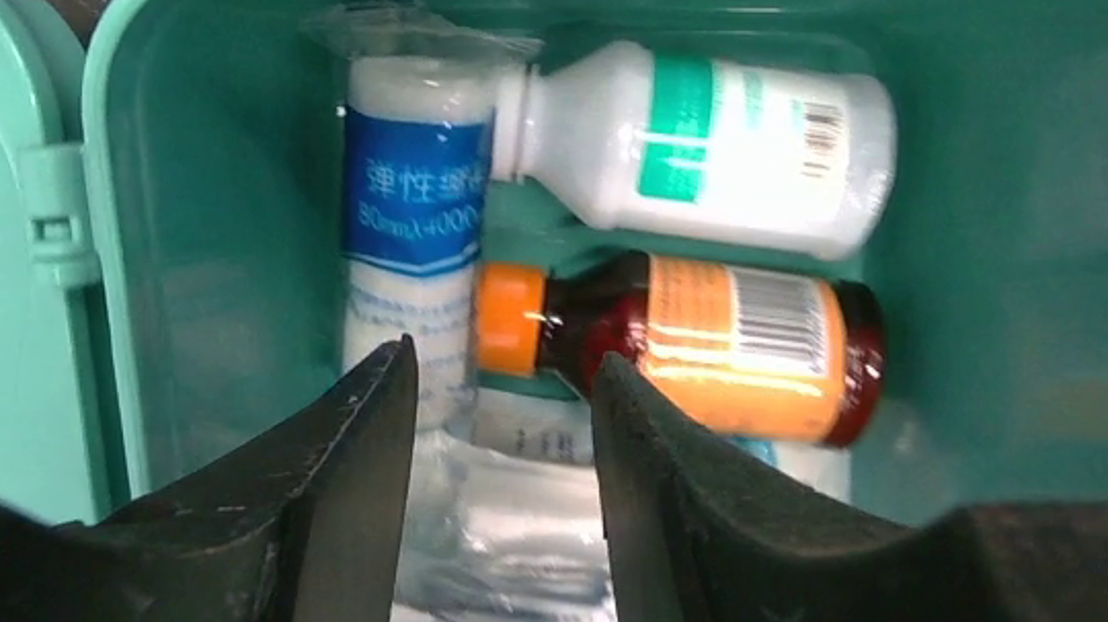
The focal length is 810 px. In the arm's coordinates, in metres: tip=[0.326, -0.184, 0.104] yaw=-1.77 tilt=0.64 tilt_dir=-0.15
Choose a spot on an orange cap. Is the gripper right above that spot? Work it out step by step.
Orange cap: pixel (509, 313)
Spot straight below the gripper: (513, 295)
Offset right in the picture ≈ 0.000 m
Offset up in the picture ≈ -0.004 m
Picture right, in the arm's axes = (cos(yaw), sin(yaw)) = (cos(-1.77), sin(-1.77)) = (-0.198, -0.980)
Picture up, in the arm's axes = (-sin(yaw), cos(yaw)) = (0.980, -0.198)
Move = offset right * picture right + offset up * picture up = 0.000 * (-0.198, -0.980) + (-0.004) * (0.980, -0.198) = (-0.004, 0.001) m
Goal = tip + move = (0.326, -0.184) + (-0.004, 0.001) = (0.322, -0.183) m
Length of the move = sqrt((-0.004)^2 + 0.001^2) = 0.004 m
Lined up (within 0.02 m)? 0.004 < 0.02, so yes
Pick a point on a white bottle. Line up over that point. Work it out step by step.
White bottle: pixel (682, 146)
Spot straight below the gripper: (513, 295)
Offset right in the picture ≈ 0.038 m
Offset up in the picture ≈ 0.037 m
Picture right, in the arm's axes = (cos(yaw), sin(yaw)) = (cos(-1.77), sin(-1.77)) = (-0.198, -0.980)
Picture up, in the arm's axes = (-sin(yaw), cos(yaw)) = (0.980, -0.198)
Move = offset right * picture right + offset up * picture up = 0.038 * (-0.198, -0.980) + 0.037 * (0.980, -0.198) = (0.029, -0.045) m
Goal = tip + move = (0.326, -0.184) + (0.029, -0.045) = (0.355, -0.229) m
Length of the move = sqrt(0.029^2 + (-0.045)^2) = 0.054 m
Lined up before the move (within 0.02 m)? 0.054 >= 0.02, so no
